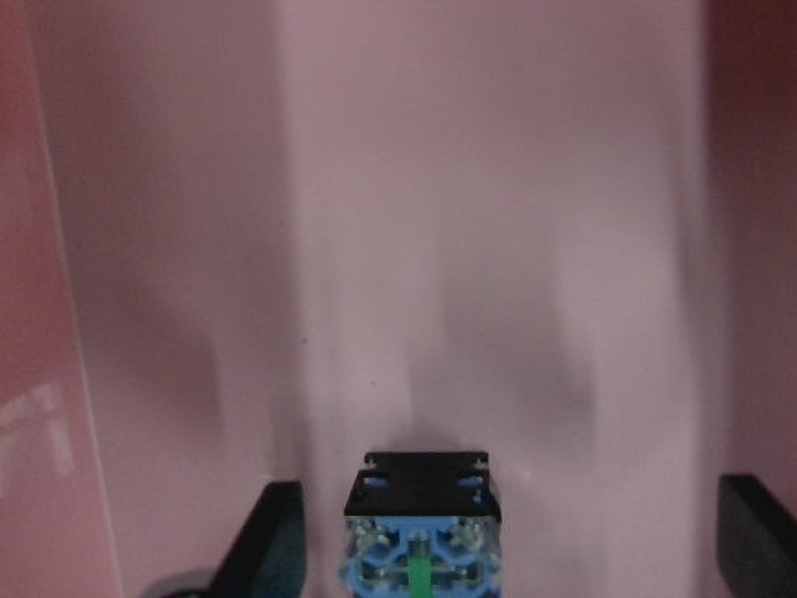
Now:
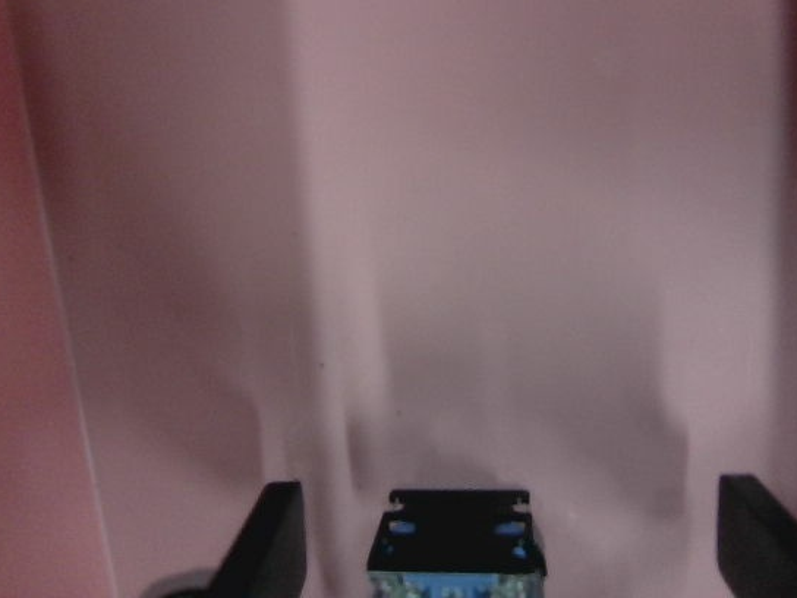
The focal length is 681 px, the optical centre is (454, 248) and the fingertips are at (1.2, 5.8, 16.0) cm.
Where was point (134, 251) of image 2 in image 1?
[136, 239]
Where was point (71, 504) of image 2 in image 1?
[75, 468]
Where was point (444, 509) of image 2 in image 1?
[413, 467]
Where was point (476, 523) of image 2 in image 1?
[441, 478]
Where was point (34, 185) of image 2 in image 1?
[47, 179]
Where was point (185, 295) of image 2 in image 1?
[182, 278]
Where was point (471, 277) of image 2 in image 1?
[435, 263]
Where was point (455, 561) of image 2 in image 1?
[422, 508]
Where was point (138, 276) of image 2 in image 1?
[140, 261]
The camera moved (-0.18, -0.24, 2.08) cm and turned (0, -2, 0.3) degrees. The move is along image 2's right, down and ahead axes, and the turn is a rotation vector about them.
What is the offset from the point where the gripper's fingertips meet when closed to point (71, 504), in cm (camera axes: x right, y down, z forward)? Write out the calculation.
Same point in image 1: (75, 468)
Lens distortion: small
Without the rotation = (75, 468) rotated by (0, 2, -0.3) degrees = (107, 466)
Parallax in y = 466 - 504 = -38 px
Pixels from centre = 466 - 248 = 218 px
Depth = (focal length · move down - pixels from centre · move ahead) / parallax = (681 · (-0.24) - 218 · 2.08) / (-38) = (-163.44 - 453.44) / (-38) = -616.88 / (-38) = 16.2 cm
Right of the camera = (x - centre x) · depth / focal length = (71 - 454) · 16.2 / 681 = -9.1 cm
Down from the camera = (y - centre y) · depth / focal length = (504 - 248) · 16.2 / 681 = 6.1 cm
From the fingertips = (right, down, depth) - fingertips = (-9.1, 6.1, 16.2) - (1.2, 5.8, 16.0) = (-10.3, 0.3, 0.2) cm
Would closing now pinch that exact spot? no
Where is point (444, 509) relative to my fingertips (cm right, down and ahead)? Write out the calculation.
Same point in image 1: (413, 467)
Lens distortion: small
Without the rotation = (413, 467) rotated by (0, 2, -0.3) degrees = (438, 467)
Parallax in y = 467 - 509 = -42 px
Pixels from centre = 467 - 248 = 219 px
Depth = (focal length · move down - pixels from centre · move ahead) / parallax = (681 · (-0.24) - 219 · 2.08) / (-42) = (-163.44 - 455.52) / (-42) = -618.96 / (-42) = 14.7 cm
Right of the camera = (x - centre x) · depth / focal length = (444 - 454) · 14.7 / 681 = -0.2 cm
Down from the camera = (y - centre y) · depth / focal length = (509 - 248) · 14.7 / 681 = 5.6 cm
From the fingertips = (right, down, depth) - fingertips = (-0.2, 5.6, 14.7) - (1.2, 5.8, 16.0) = (-1.4, -0.2, -1.3) cm
Would closing now pinch that exact spot? yes
